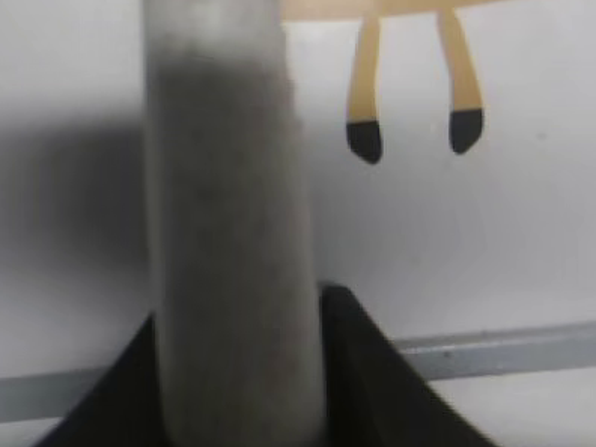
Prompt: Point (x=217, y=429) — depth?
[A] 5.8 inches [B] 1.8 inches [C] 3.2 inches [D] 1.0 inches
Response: C

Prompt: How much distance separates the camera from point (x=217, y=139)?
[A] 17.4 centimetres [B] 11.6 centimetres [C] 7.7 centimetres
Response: C

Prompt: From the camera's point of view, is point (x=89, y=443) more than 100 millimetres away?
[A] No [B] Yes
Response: A

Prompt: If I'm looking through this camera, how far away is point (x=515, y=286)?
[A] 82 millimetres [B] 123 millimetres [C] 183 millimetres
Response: B

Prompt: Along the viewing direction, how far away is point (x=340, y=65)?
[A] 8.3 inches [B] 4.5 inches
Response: B

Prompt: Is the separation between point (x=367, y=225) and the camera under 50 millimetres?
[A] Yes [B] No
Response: B

